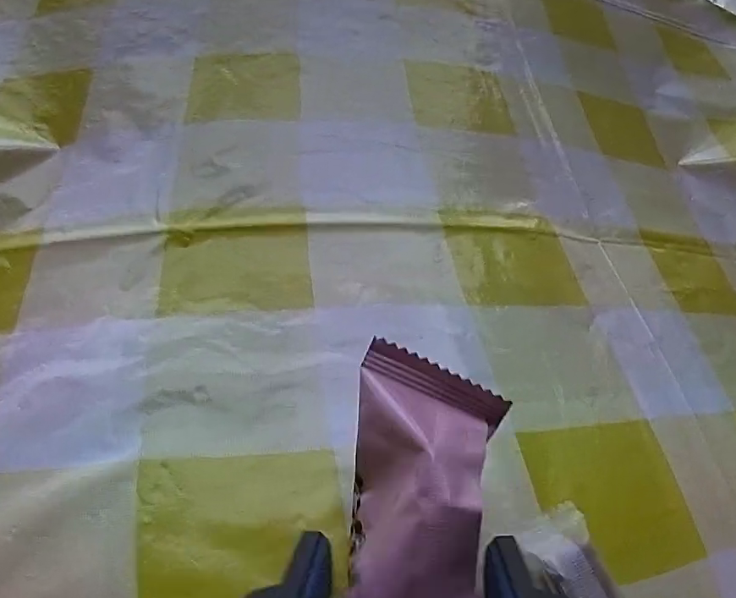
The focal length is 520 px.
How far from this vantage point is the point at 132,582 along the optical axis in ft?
0.344

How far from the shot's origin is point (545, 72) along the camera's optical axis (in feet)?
0.962

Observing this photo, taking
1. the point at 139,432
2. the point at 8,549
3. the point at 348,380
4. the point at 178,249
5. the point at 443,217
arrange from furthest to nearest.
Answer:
the point at 443,217 → the point at 178,249 → the point at 348,380 → the point at 139,432 → the point at 8,549

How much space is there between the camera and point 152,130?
0.733 feet

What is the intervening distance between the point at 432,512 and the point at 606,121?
278 millimetres

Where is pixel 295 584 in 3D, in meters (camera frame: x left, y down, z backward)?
(0.015, 0.054, -0.089)

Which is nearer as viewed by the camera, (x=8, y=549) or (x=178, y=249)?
(x=8, y=549)

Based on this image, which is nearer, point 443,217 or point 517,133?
point 443,217

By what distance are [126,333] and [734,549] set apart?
21.7cm

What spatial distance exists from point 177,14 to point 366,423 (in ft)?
0.863

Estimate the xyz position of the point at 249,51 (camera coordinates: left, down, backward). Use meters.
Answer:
(0.063, -0.135, -0.254)

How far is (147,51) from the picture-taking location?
244mm

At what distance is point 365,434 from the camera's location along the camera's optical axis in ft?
0.398

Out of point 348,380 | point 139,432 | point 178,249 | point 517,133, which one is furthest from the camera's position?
point 517,133

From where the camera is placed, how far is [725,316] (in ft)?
0.711

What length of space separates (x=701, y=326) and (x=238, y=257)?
0.203m

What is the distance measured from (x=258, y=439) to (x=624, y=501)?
0.370ft

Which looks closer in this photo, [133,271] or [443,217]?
[133,271]

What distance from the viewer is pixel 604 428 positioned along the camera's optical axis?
6.23 inches

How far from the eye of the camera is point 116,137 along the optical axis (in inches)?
8.66

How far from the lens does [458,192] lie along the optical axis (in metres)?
0.230

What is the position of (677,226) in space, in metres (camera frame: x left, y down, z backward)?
(-0.169, -0.049, -0.255)

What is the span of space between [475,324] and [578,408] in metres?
0.047
